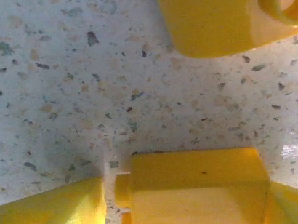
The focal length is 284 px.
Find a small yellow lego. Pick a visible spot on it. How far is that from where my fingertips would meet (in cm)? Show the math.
Where the fingertips would meet: at (180, 195), depth ≈ 9.3 cm
Small yellow lego: at (195, 204), depth ≈ 7.8 cm
Forward = object depth − fingertip depth = 7.8 − 9.3 = -1.5 cm
Right of the fingertips ≈ 0.4 cm
Down from the fingertips ≈ -0.3 cm
Distance = √(forward² + right² + down²) = √((-1.5)² + 0.4² + (-0.3)²) = 1.6 cm
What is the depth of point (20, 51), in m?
0.072
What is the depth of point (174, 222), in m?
0.081
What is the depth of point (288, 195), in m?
0.078
